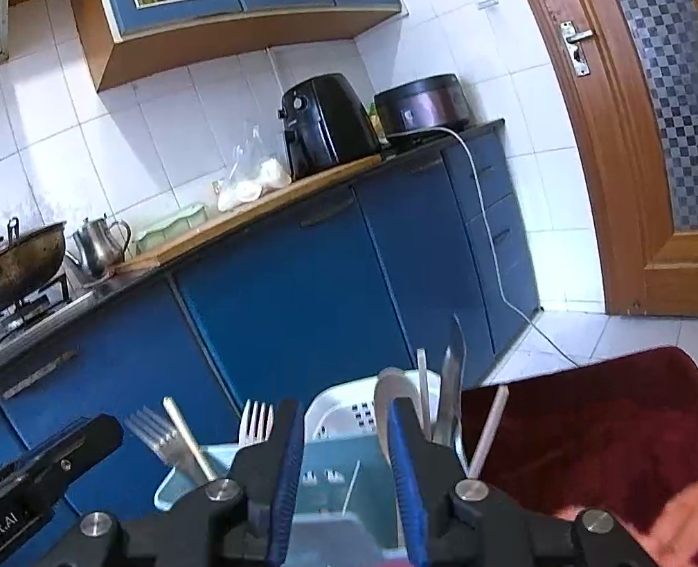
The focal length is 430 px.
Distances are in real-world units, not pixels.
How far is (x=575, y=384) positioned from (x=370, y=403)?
21.8cm

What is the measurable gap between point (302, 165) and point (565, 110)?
894mm

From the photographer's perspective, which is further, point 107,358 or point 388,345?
point 388,345

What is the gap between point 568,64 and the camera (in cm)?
108.7

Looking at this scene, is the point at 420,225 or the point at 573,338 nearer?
the point at 420,225

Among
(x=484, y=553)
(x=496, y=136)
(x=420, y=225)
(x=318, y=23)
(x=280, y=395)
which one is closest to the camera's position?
(x=484, y=553)

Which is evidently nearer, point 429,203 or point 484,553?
point 484,553

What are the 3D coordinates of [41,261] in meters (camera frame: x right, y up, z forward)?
(-0.607, 0.051, 0.679)

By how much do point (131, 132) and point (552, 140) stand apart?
4.489 ft

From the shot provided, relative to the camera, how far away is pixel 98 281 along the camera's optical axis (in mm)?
916

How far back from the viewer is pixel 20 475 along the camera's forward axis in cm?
11.0

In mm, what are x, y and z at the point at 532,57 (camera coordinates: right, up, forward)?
(623, 774, 1198)

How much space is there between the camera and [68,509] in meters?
0.54

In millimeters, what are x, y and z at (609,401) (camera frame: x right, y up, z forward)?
(254, -112, 346)

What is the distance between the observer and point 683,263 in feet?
3.57

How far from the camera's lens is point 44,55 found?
88.3cm

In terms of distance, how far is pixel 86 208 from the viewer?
3.321 ft

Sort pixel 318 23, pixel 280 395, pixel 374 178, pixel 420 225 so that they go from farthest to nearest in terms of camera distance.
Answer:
1. pixel 318 23
2. pixel 420 225
3. pixel 374 178
4. pixel 280 395

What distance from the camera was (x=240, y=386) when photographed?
0.78m

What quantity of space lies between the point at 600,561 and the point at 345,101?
1.26 metres

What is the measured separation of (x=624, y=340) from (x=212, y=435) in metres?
1.31

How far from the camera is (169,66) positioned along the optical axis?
3.677 ft

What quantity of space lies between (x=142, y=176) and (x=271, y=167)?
0.40 metres
